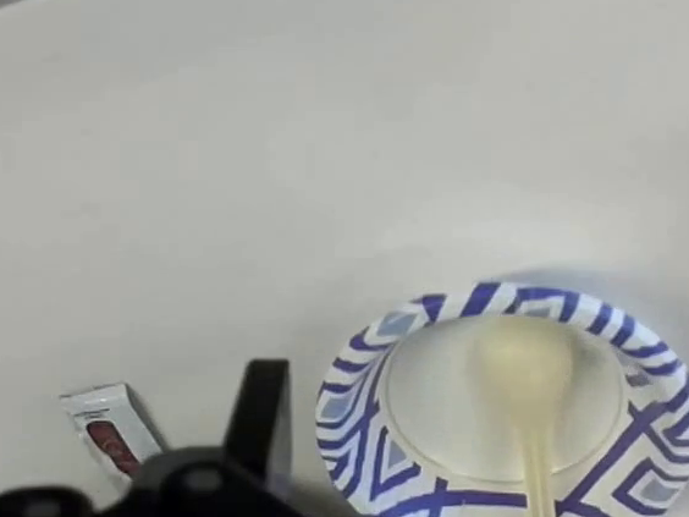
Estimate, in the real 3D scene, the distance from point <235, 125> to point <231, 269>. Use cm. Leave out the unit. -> 6.5
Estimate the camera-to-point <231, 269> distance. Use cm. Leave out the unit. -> 36.7
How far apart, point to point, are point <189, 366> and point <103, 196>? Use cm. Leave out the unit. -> 8.9
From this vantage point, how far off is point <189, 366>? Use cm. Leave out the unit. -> 40.1
